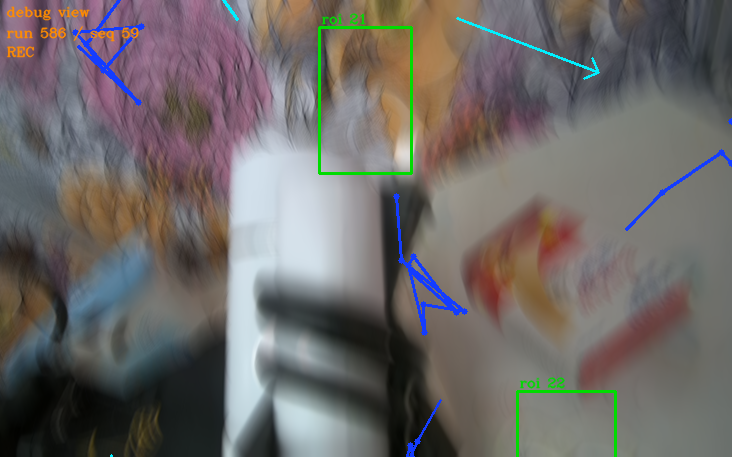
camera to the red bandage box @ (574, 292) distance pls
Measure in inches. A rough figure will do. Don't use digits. Ten inches.
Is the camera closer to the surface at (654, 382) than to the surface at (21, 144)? Yes.
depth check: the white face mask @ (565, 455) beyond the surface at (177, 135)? No.
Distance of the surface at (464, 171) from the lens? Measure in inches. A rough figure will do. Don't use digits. Twenty inches.
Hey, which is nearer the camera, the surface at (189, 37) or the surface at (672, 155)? The surface at (672, 155).
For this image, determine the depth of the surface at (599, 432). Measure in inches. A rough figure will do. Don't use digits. Nine inches.
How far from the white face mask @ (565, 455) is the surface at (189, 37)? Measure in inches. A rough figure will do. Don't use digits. Twenty-five inches.
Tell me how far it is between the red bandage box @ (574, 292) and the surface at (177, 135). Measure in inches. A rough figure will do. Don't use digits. Twenty-five inches.
